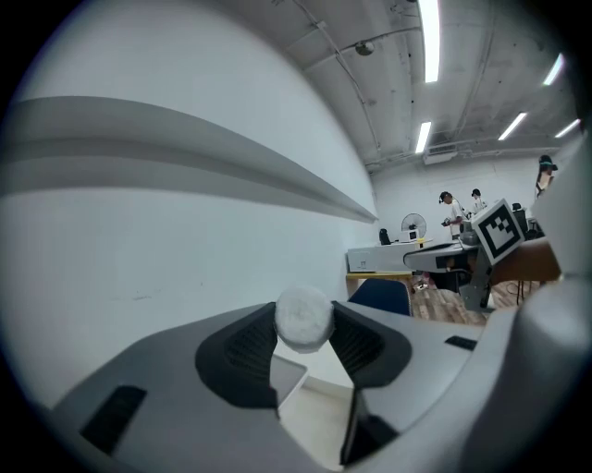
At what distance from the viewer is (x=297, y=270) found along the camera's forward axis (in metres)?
0.741

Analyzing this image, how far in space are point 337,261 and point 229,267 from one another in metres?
0.955

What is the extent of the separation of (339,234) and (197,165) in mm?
1226

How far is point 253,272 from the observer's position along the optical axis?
1.719 ft

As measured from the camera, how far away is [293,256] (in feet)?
2.400

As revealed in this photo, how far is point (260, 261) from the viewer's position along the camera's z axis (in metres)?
0.555

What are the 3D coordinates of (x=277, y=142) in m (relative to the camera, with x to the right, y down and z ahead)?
(-0.079, -0.367, 0.484)

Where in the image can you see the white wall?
(140, 250)

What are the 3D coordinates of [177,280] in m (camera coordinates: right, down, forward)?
(-0.336, 0.123, 0.307)

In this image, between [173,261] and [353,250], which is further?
[353,250]

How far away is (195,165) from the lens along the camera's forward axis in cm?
37.3

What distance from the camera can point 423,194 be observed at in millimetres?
3276

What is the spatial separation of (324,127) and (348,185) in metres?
0.582

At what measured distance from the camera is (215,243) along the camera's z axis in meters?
0.419

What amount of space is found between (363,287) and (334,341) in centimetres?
93.0

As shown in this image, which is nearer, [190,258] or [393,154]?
[190,258]

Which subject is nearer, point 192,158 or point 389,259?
point 192,158

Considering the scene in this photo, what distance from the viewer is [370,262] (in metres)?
1.233
